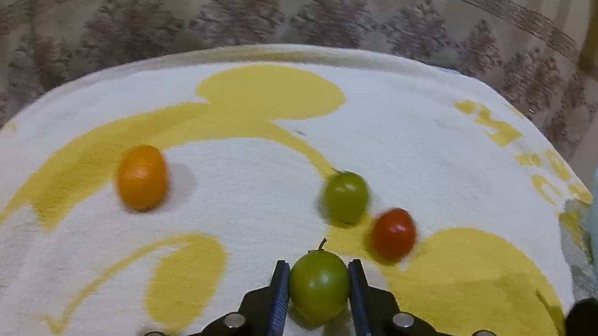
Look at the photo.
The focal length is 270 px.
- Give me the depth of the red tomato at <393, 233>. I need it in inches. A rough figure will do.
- 6 inches
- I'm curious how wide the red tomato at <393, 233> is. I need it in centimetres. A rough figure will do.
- 3 centimetres
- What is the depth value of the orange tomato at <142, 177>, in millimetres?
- 137 millimetres
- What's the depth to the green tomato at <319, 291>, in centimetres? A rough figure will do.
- 11 centimetres
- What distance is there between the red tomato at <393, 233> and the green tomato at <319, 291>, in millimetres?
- 53 millimetres
